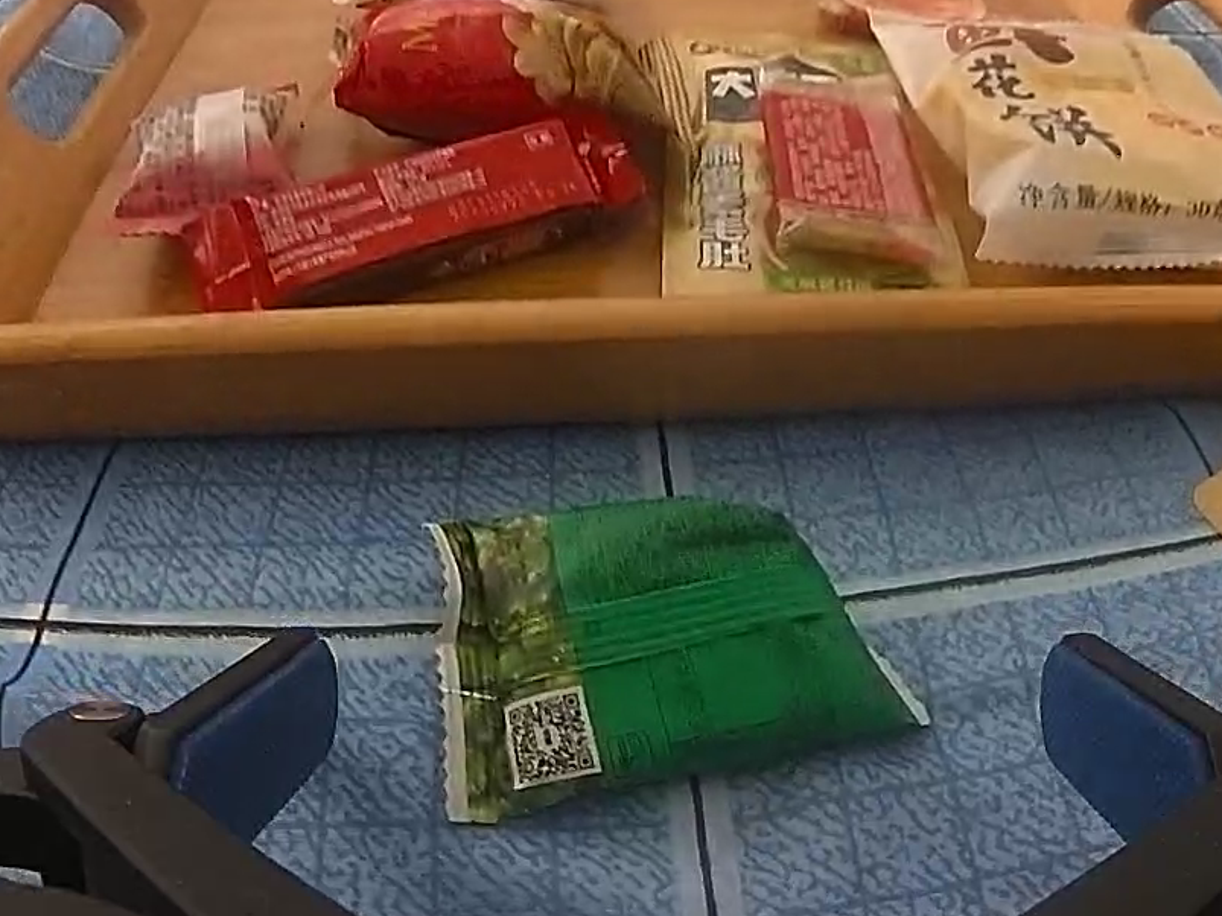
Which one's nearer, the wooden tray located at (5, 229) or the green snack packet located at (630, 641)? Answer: green snack packet
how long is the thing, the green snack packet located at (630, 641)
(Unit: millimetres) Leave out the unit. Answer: 60
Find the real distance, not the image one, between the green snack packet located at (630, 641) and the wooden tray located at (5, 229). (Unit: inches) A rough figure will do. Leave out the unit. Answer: 7
